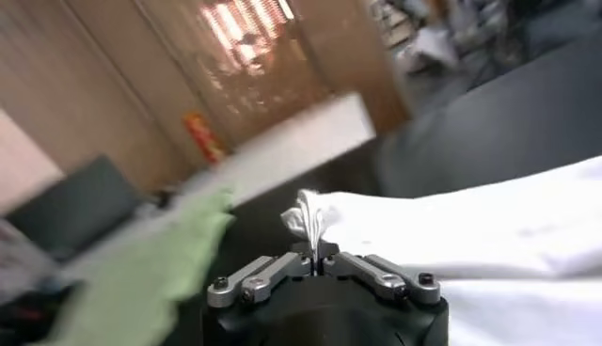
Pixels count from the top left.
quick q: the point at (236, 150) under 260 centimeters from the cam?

yes

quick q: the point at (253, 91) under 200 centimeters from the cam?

yes

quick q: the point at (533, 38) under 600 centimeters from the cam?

yes

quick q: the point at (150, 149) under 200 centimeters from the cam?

yes

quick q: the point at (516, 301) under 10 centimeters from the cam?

no

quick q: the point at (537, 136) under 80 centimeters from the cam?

yes

